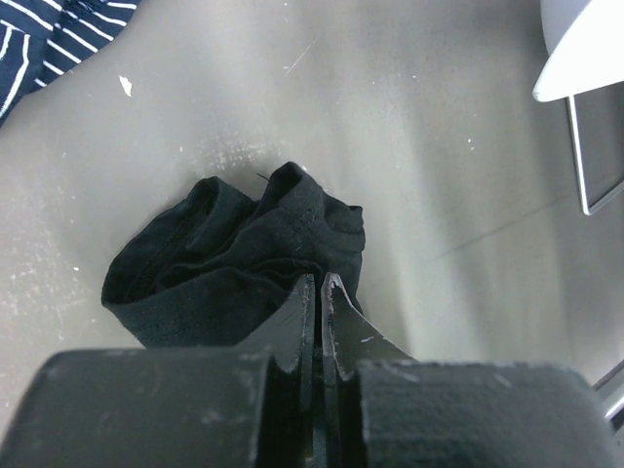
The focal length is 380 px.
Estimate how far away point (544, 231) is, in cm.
26.9
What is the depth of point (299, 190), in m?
0.148
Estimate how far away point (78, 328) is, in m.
0.142
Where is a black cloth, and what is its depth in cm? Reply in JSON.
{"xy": [217, 262], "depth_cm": 14.9}
